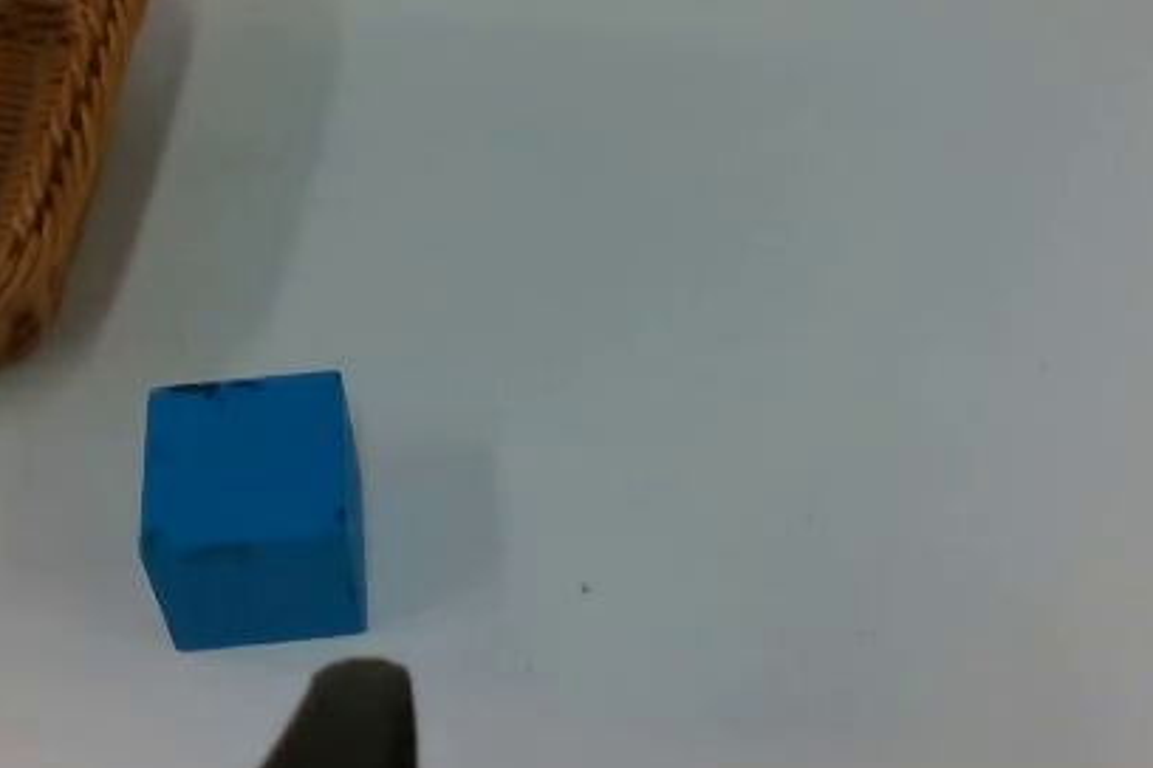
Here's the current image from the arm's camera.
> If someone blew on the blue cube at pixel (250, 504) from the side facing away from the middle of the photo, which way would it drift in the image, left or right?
right
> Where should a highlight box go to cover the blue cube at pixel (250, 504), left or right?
left
